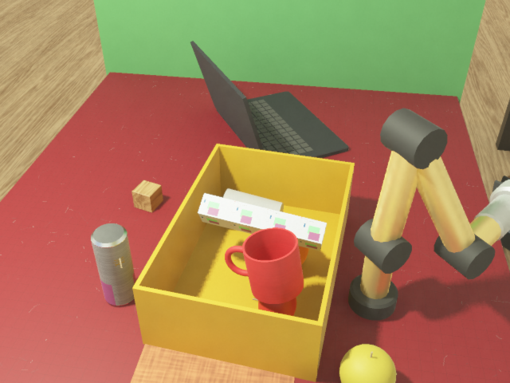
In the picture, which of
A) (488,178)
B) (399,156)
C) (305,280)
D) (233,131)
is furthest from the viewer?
(488,178)

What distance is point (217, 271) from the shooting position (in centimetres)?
93.8

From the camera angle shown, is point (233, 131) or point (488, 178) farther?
point (488, 178)

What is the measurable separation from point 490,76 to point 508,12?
130.0cm

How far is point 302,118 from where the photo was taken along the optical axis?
4.393 ft

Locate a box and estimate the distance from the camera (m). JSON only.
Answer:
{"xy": [260, 219], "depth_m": 0.858}

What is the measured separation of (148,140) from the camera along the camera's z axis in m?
1.281

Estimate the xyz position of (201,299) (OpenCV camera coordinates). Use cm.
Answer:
(-7.2, 14.4, 73.4)

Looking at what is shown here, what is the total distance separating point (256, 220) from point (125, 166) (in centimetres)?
45.2

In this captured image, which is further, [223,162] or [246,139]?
[246,139]

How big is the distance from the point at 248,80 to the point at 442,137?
90.4cm

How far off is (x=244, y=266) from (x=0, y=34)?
150.01 inches

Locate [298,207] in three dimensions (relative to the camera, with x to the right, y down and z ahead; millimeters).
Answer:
(85, 30, 1076)

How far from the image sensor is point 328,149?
1228 millimetres

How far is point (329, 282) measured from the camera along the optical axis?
75.9cm

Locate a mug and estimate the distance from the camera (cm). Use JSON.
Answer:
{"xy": [270, 274], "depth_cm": 76.6}

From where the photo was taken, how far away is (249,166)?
104.8 cm

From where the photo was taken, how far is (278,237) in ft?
2.709

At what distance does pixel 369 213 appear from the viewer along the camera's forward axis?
106.8 cm
